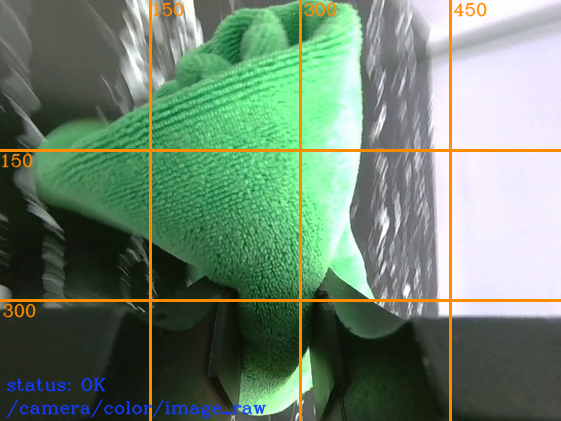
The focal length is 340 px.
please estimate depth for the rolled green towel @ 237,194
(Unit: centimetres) About 7.4cm
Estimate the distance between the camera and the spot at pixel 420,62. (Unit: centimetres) About 62.0cm
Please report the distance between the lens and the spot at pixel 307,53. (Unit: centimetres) About 7.2cm
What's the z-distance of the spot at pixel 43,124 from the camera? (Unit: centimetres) About 16.1cm
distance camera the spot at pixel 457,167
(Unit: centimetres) About 70.6cm
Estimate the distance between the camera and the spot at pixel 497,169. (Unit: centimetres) About 66.4cm
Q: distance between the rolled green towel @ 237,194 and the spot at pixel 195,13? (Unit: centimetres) About 21.1cm
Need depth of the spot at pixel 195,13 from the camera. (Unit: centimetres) About 23.1cm
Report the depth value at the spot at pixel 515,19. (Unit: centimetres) About 62.1cm
